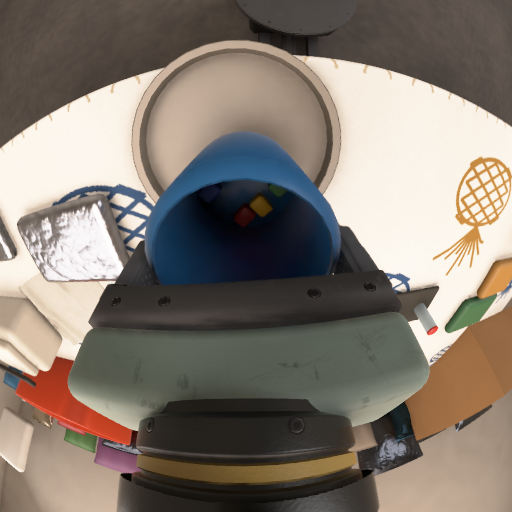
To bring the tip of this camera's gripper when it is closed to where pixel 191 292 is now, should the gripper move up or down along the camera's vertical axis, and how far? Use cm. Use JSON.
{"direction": "down", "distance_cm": 3.6}

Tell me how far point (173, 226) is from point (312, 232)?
0.097 meters

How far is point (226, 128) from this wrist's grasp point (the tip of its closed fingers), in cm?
12.5

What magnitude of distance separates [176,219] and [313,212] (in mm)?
98

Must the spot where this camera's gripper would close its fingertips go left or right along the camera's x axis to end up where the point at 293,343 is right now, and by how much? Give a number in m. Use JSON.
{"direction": "right", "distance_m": 0.019}

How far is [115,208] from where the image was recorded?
0.263 meters

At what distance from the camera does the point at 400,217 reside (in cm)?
29.0

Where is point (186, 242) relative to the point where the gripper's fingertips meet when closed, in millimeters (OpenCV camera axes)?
(-45, 13, 7)

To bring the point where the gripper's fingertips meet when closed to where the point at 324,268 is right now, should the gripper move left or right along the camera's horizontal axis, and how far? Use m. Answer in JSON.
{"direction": "right", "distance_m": 0.049}

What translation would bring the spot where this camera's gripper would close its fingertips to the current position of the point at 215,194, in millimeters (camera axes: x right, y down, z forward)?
(-29, -33, 42)

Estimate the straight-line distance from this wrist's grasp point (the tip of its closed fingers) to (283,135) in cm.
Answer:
12.7

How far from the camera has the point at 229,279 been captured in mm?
175

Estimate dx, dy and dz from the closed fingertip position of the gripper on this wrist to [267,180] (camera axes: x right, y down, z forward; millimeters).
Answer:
(13, -6, -76)

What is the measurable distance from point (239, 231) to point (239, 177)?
152 millimetres

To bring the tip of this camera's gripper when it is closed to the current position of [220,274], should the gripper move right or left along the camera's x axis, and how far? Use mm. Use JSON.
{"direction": "left", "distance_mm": 19}

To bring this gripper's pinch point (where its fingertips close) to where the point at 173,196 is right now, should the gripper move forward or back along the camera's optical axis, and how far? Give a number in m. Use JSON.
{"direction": "back", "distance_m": 0.073}

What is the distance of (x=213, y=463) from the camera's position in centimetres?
2.9

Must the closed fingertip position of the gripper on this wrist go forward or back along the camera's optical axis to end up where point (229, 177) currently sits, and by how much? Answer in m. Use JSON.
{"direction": "back", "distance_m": 0.078}

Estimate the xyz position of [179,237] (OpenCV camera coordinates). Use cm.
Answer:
(-5.6, -1.4, 16.0)

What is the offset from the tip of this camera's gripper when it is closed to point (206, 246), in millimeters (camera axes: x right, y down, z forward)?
(-34, 16, 30)
